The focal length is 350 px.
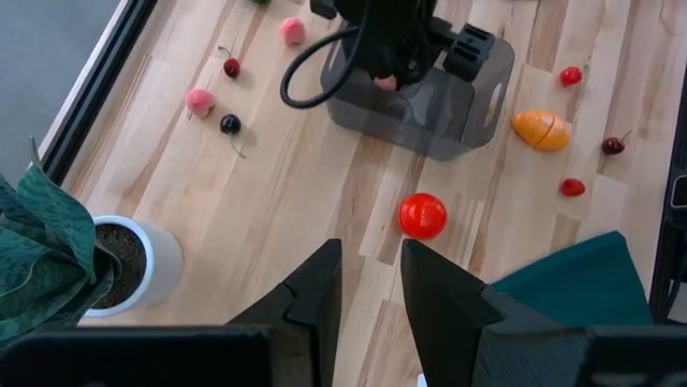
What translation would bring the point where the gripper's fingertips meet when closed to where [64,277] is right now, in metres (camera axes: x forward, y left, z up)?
(0.148, 0.221, -0.042)

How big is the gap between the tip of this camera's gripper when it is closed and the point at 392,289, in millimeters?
319

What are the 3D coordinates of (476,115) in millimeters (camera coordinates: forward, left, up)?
(453, -170, 106)

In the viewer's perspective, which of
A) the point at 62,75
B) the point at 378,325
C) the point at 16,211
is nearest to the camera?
the point at 16,211

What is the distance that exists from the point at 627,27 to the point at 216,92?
59.3cm

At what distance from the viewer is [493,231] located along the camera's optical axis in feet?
1.422

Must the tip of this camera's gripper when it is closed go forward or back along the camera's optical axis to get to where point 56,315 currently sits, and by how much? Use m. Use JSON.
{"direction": "forward", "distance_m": 0.136}

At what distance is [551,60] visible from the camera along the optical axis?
0.486 meters

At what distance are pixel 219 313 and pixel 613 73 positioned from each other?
61.3cm

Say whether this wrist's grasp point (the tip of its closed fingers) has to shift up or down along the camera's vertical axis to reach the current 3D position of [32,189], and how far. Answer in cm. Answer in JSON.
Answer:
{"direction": "up", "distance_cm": 2.4}

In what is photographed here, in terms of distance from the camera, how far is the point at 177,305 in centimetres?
39.3

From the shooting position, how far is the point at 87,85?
0.423 meters

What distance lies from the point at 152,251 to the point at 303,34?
1.047 ft

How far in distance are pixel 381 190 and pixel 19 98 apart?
155.8 cm

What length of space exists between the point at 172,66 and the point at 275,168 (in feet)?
0.632

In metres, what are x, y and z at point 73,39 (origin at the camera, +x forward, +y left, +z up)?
(1.342, 1.063, 0.615)

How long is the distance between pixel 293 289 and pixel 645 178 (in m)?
0.567

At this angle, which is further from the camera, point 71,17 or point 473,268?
point 71,17

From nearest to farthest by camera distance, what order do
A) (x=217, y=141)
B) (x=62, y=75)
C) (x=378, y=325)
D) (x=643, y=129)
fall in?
(x=378, y=325) < (x=217, y=141) < (x=643, y=129) < (x=62, y=75)

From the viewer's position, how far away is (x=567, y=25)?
498 millimetres

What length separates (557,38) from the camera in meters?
0.493

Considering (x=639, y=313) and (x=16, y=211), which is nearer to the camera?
(x=16, y=211)

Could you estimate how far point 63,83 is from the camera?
4.285 ft

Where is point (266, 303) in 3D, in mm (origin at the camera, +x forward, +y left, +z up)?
(65, 15, -20)

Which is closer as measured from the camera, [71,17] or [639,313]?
[639,313]

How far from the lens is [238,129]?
0.433m

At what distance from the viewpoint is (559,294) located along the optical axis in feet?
1.361
